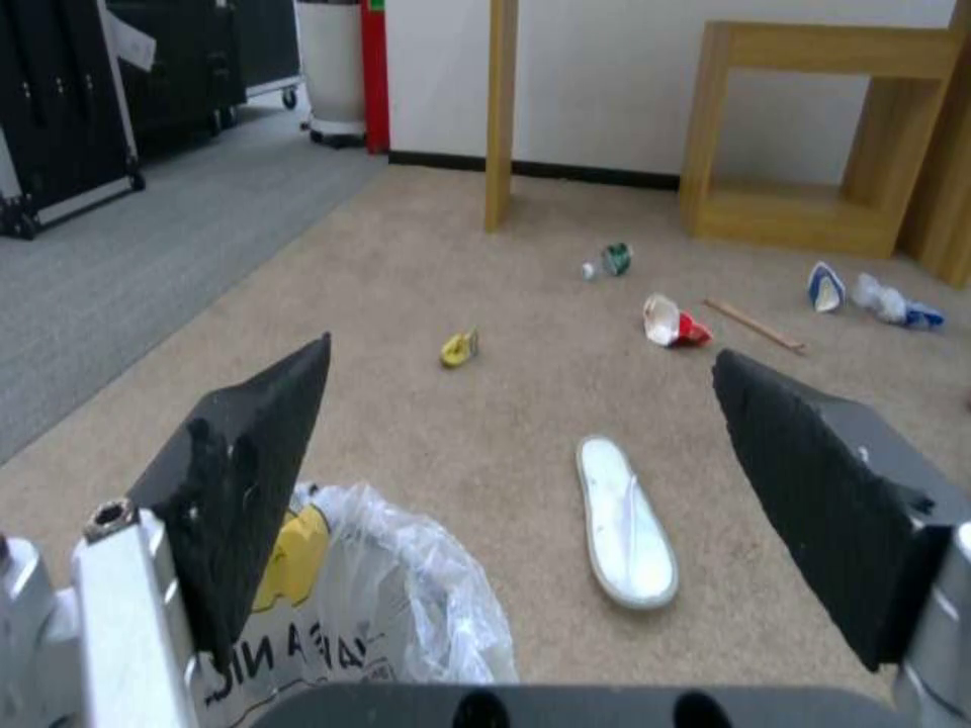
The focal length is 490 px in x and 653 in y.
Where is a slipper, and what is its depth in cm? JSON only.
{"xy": [632, 557], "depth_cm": 62.7}
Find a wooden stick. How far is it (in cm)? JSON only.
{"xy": [723, 306], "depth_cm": 120.6}
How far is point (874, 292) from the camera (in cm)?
120.1
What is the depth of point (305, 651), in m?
0.332
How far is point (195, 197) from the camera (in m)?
1.780
